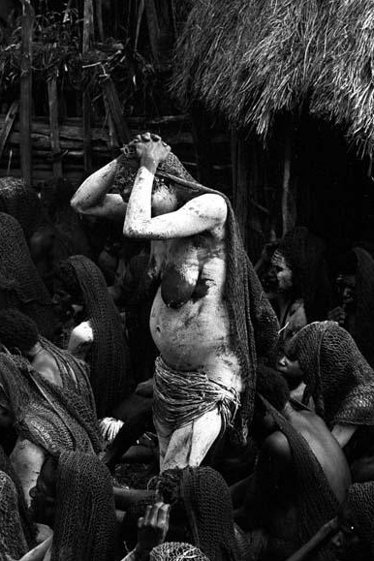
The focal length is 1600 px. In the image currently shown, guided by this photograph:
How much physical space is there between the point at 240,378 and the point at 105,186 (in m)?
1.06

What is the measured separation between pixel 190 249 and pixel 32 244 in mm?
3716

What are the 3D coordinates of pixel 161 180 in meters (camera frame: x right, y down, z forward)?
(-0.11, -0.44, 7.13)

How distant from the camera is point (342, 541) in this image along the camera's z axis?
6.39m

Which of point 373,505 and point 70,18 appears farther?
point 70,18

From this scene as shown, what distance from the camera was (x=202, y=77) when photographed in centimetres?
1089

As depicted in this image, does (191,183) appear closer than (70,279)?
Yes

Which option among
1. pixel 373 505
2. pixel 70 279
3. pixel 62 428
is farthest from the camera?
pixel 70 279

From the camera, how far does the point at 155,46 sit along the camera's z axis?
40.2ft

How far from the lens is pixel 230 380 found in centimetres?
710

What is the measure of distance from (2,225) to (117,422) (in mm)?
1900

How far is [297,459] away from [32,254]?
3849 mm

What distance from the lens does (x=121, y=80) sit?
12135mm

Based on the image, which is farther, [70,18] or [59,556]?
[70,18]

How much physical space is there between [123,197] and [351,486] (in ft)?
5.55

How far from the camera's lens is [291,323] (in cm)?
953

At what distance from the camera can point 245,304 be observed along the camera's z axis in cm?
712

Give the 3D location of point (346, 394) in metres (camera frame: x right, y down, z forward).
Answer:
(0.78, 0.56, 7.89)

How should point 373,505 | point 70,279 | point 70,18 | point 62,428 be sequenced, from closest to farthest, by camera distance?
point 373,505
point 62,428
point 70,279
point 70,18

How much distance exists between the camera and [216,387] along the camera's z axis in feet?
23.2

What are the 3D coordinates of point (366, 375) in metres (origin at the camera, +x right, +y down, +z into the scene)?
(0.89, 0.47, 7.92)

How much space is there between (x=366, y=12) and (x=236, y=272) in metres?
3.23

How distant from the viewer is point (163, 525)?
5740 millimetres
